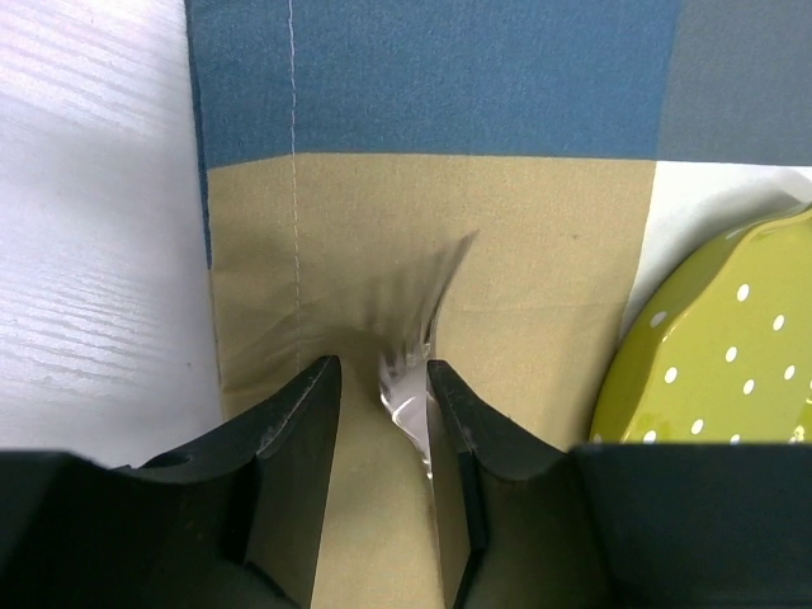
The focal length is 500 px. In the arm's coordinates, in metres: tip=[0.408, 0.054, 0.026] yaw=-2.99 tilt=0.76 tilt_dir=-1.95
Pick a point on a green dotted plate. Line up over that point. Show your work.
Green dotted plate: pixel (712, 367)
Spot straight below the gripper: (379, 366)
Gap right in the image ≈ 0.151 m
Gap up in the image ≈ -0.022 m
Image right, in the arm's axes = (cos(yaw), sin(yaw)) = (cos(-2.99), sin(-2.99)) = (-0.989, -0.151)
Image up, in the arm's axes = (-sin(yaw), cos(yaw)) = (0.151, -0.989)
Move = gap right · image right + gap up · image up = 0.151 · (-0.989, -0.151) + (-0.022) · (0.151, -0.989) = (-0.153, -0.001) m
Goal = tip + move = (0.408, 0.054) + (-0.153, -0.001) = (0.255, 0.053) m
Distance to move = √((-0.153)² + (-0.001)²) = 0.153 m
Already lined up (within 0.02 m)? 0.153 ≥ 0.02, so no
